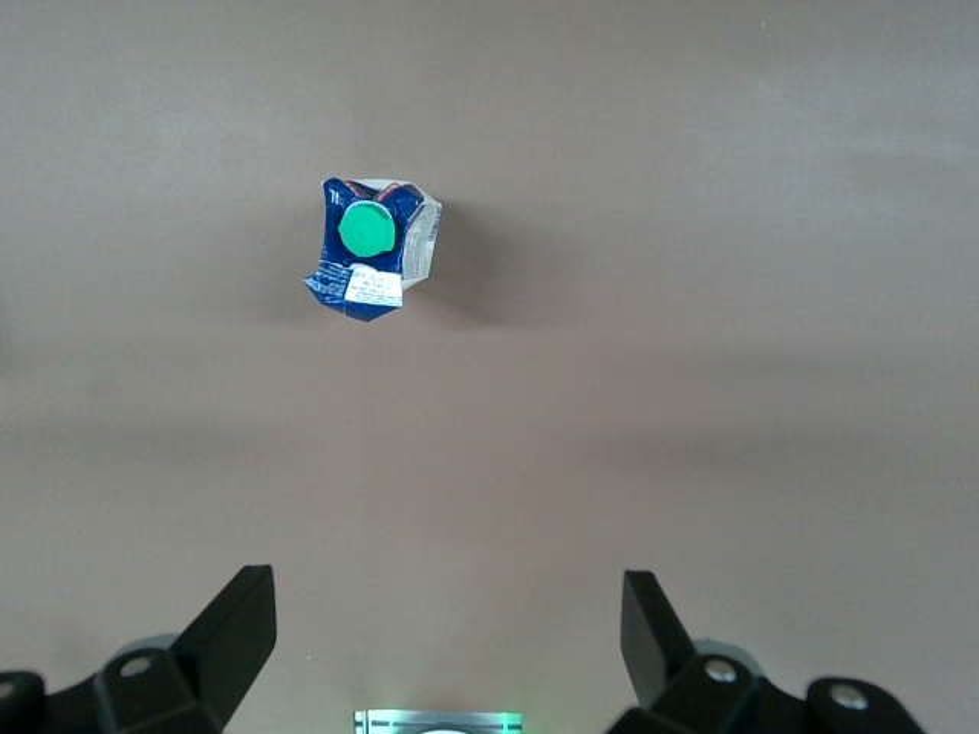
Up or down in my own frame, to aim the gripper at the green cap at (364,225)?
You'd move up.
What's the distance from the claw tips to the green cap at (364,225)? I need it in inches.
9.8 inches from the fingertips.
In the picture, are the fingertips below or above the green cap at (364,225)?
In the picture, the fingertips are below the green cap at (364,225).
